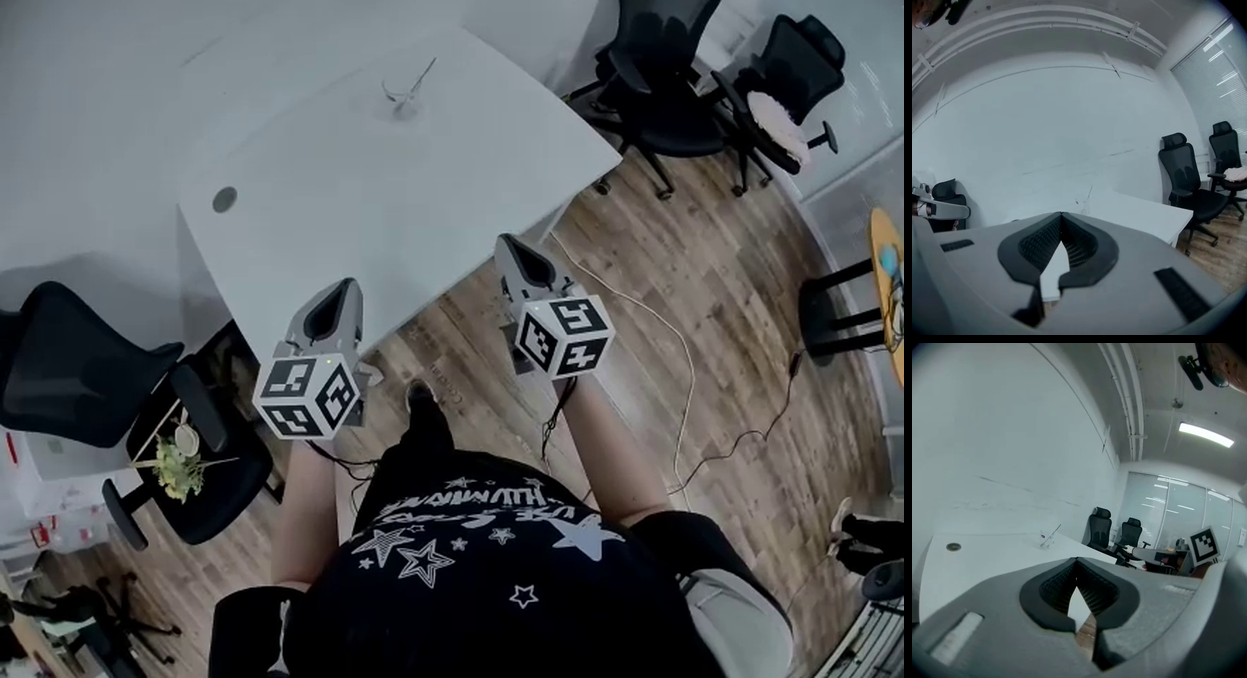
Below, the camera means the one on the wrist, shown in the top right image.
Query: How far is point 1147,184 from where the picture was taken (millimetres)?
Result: It's 968 mm away.
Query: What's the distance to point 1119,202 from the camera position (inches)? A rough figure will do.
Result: Around 24 in.
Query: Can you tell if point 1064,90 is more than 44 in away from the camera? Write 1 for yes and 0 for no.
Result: 0
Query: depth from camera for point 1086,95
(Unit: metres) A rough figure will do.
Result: Maybe 0.86 m.
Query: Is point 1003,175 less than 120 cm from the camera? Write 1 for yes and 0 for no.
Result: 1
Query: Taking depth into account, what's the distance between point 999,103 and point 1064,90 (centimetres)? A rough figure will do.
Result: Roughly 64 cm in a straight line.
